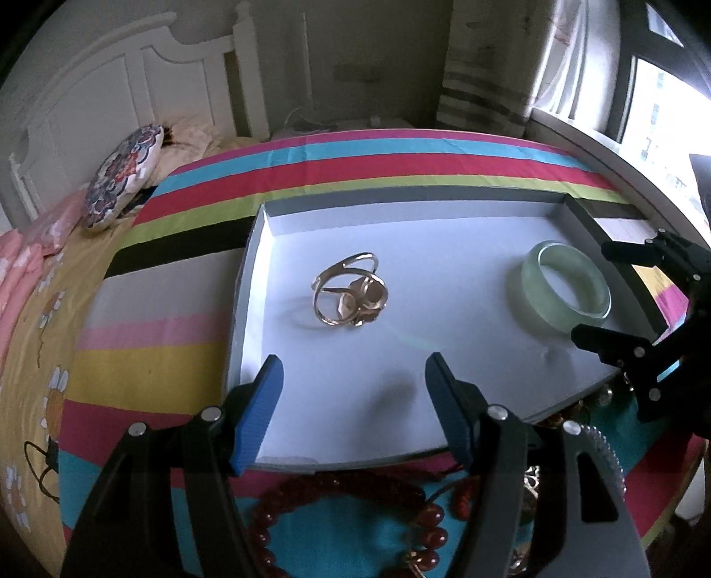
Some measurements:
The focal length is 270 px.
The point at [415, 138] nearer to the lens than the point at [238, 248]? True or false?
false
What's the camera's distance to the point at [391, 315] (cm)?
15.6 cm
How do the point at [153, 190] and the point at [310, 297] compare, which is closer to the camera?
the point at [310, 297]
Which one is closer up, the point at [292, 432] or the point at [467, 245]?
the point at [292, 432]
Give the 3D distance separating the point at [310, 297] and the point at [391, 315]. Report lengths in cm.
5.0 cm
